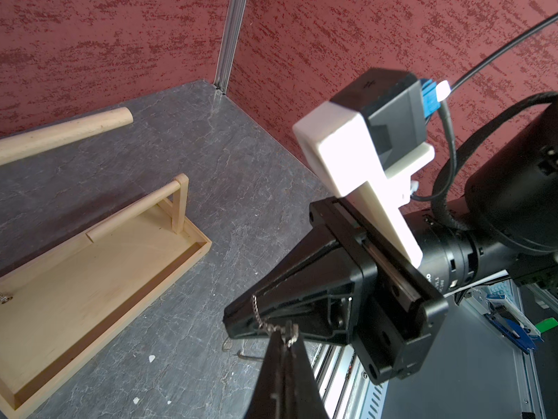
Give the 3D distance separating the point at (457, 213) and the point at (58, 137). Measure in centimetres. 34.8 cm
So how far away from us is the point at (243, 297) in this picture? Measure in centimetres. 14.2 cm
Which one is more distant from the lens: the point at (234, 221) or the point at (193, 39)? the point at (193, 39)
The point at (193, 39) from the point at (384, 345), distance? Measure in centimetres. 79.7 cm
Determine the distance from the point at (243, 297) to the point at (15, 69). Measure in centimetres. 58.1 cm
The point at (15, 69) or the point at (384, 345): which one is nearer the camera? the point at (384, 345)
